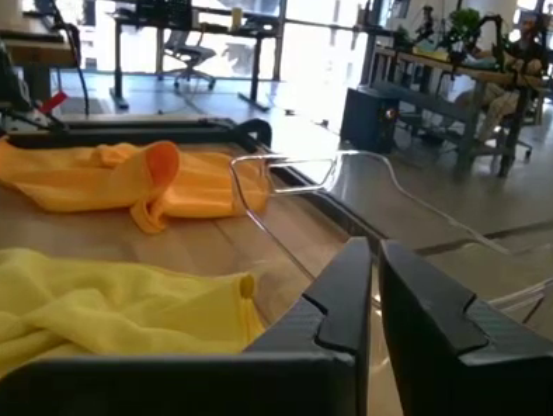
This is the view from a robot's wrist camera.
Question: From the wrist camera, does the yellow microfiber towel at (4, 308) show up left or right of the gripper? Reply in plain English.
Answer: Easy: left.

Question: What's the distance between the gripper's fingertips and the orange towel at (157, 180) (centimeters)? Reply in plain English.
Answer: I'd put it at 43.8 centimetres.

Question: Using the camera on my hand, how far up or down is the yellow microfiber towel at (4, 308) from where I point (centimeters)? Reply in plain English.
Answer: The yellow microfiber towel at (4, 308) is 14.9 centimetres down.

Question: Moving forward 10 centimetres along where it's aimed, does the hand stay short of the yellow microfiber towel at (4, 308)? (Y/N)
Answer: Y.

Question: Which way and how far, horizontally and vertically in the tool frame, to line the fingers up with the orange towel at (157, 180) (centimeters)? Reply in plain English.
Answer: The sideways and vertical offset from the gripper's axis to the orange towel at (157, 180) is 21.0 centimetres left and 11.8 centimetres down.

